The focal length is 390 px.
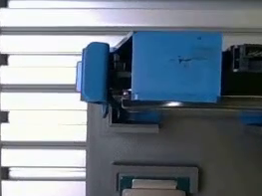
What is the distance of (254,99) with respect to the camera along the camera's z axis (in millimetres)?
119

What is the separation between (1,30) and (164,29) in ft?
0.373

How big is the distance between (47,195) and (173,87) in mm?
189

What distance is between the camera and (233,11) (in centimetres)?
27.4

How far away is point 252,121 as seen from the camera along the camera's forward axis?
253 mm

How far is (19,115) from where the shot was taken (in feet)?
0.907

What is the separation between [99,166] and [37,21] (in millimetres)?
110

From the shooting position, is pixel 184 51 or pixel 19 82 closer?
pixel 184 51

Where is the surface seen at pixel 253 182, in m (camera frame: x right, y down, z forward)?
(0.083, 0.058, 0.262)

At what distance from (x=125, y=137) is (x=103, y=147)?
1.6 centimetres

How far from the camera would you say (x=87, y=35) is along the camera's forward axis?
0.907ft

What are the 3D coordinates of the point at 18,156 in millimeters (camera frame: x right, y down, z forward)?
(-79, 41, 274)

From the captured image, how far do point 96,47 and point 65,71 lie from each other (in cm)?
17.1

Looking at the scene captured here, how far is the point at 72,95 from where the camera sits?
27.4 cm

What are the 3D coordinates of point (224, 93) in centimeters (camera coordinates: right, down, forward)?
(2.8, -0.1, 11.7)

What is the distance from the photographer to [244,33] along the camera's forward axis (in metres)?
0.274

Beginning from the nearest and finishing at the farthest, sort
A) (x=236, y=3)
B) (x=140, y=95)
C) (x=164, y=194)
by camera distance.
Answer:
1. (x=140, y=95)
2. (x=164, y=194)
3. (x=236, y=3)

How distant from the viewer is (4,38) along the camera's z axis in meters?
0.278

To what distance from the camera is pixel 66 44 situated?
0.907 feet

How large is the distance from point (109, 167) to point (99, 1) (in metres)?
0.115

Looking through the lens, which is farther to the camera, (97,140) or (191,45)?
(97,140)

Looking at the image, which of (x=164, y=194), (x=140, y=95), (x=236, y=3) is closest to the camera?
(x=140, y=95)
